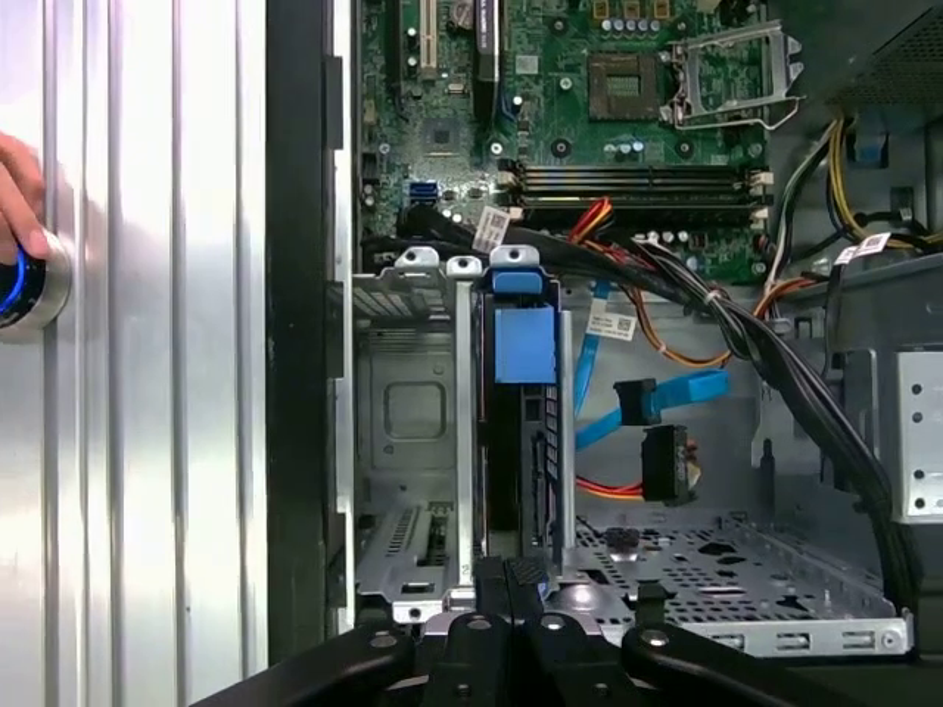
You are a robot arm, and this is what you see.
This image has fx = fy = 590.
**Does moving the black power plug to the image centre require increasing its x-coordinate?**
No.

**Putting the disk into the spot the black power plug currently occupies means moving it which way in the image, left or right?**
Right.

